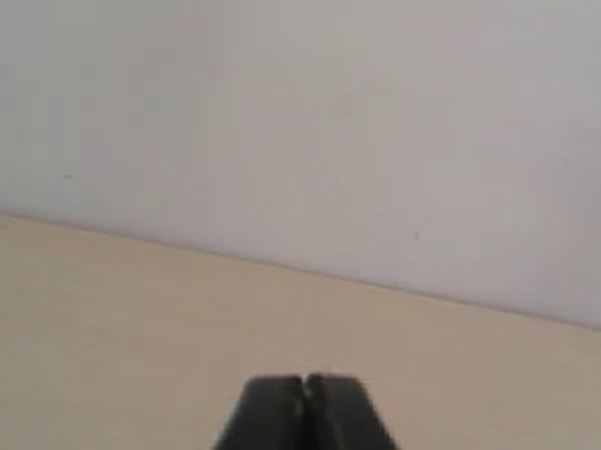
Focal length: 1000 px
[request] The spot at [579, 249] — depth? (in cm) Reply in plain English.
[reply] The distance between the lens and the spot at [579, 249] is 72.4 cm.
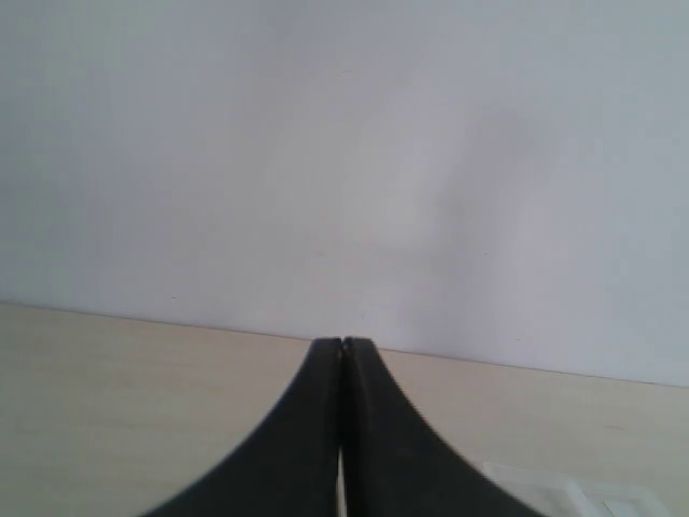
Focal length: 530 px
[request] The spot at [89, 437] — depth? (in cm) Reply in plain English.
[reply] The distance between the lens and the spot at [89, 437] is 44.8 cm.
